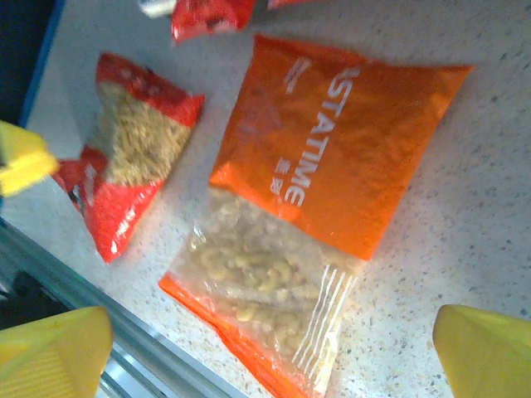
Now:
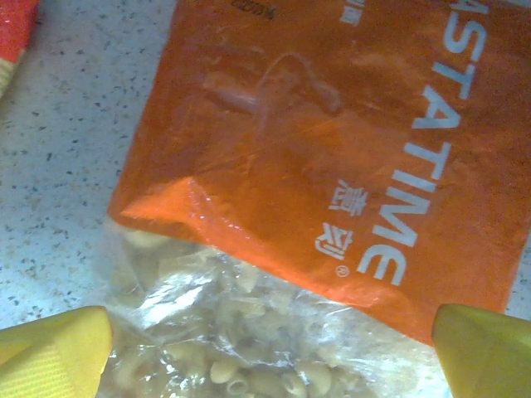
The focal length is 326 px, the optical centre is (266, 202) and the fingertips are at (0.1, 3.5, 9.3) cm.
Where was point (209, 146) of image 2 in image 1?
[236, 148]
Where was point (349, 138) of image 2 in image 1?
[284, 139]
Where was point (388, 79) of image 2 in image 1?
[302, 112]
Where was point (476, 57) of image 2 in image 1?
[346, 97]
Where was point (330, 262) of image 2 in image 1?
[275, 197]
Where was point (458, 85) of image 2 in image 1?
[334, 111]
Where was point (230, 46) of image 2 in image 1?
[247, 108]
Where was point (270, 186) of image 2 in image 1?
[255, 163]
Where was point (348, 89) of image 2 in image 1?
[285, 119]
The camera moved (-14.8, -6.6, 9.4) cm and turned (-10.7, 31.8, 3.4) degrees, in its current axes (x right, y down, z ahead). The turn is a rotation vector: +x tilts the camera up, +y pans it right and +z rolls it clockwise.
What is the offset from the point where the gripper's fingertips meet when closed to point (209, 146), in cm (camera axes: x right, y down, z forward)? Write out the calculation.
Match in image 1: (236, 148)
Lens distortion: small
Corrected for the turn = (236, 148) rotated by (10.7, -31.8, -3.4) degrees = (3, 67)
Disparity in x = 3 - 209 = -206 px
Pixels from centre = 3 - 266 = -263 px
Depth = (focal length · move right - pixels from centre · move ahead) / disparity = (326 · (-14.8) - (-263) · 9.4) / (-206) = (-4824.8 - (-2472.2)) / (-206) = -2352.6 / (-206) = 11.4 cm
Right of the camera = (x - centre x) · depth / focal length = (209 - 266) · 11.4 / 326 = -2.0 cm
Down from the camera = (y - centre y) · depth / focal length = (146 - 202) · 11.4 / 326 = -2.0 cm
From the fingertips = (right, down, depth) - fingertips = (-2.0, -2.0, 11.4) - (0.1, 3.5, 9.3) = (-2.1, -5.5, 2.1) cm
Is that point where the fingertips would close? no
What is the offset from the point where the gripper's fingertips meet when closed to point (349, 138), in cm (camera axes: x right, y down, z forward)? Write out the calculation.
Match in image 1: (284, 139)
Lens distortion: small
Corrected for the turn = (284, 139) rotated by (10.7, -31.8, -3.4) degrees = (75, 61)
Disparity in x = 75 - 349 = -274 px
Pixels from centre = 75 - 266 = -191 px
Depth = (focal length · move right - pixels from centre · move ahead) / disparity = (326 · (-14.8) - (-191) · 9.4) / (-274) = (-4824.8 - (-1795.4)) / (-274) = -3029.4 / (-274) = 11.1 cm
Right of the camera = (x - centre x) · depth / focal length = (349 - 266) · 11.1 / 326 = 2.8 cm
Down from the camera = (y - centre y) · depth / focal length = (138 - 202) · 11.1 / 326 = -2.2 cm
From the fingertips = (right, down, depth) - fingertips = (2.8, -2.2, 11.1) - (0.1, 3.5, 9.3) = (2.7, -5.7, 1.8) cm
Is that point where the fingertips would close? no
